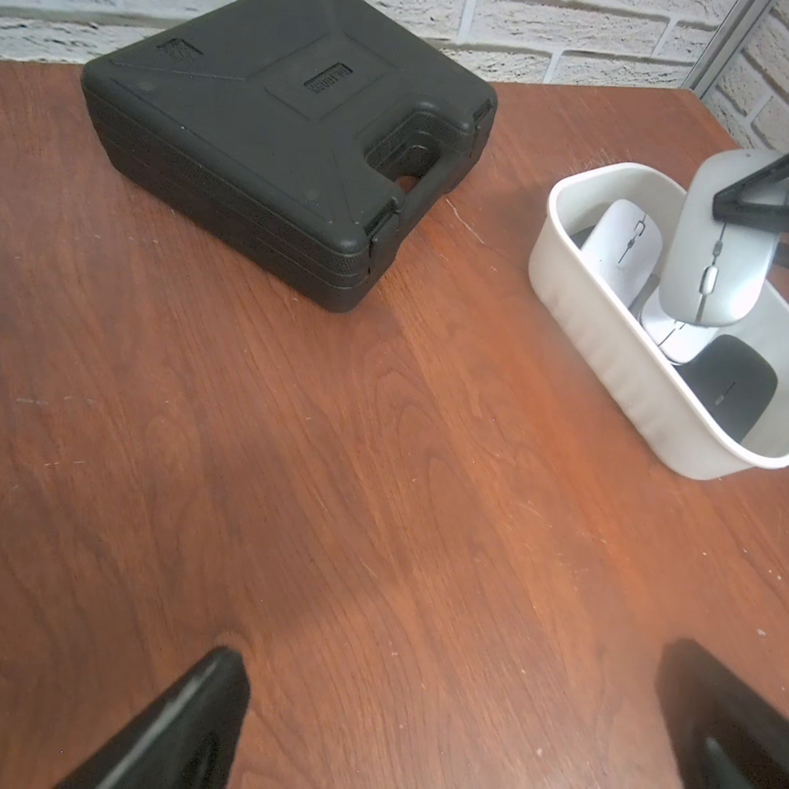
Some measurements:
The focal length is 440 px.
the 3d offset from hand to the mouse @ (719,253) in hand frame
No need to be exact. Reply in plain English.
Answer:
Approximately 17 cm to the right, 4 cm up and 23 cm forward.
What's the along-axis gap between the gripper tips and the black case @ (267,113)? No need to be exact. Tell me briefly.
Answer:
26 cm along the approach axis.
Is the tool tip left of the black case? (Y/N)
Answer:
N.
